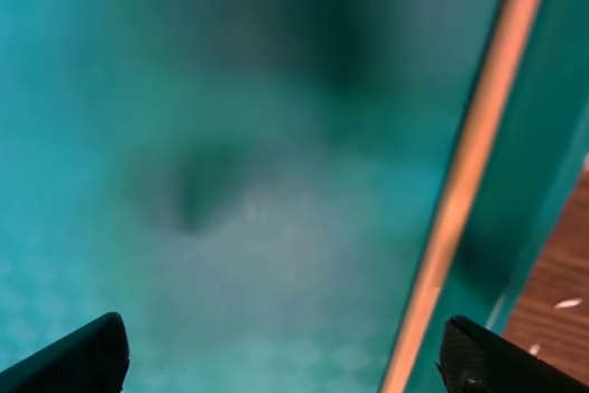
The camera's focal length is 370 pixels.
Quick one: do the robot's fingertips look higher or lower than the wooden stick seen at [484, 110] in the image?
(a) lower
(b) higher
(a)
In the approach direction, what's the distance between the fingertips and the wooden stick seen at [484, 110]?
20 mm.
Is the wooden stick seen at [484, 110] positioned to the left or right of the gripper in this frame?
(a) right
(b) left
(a)
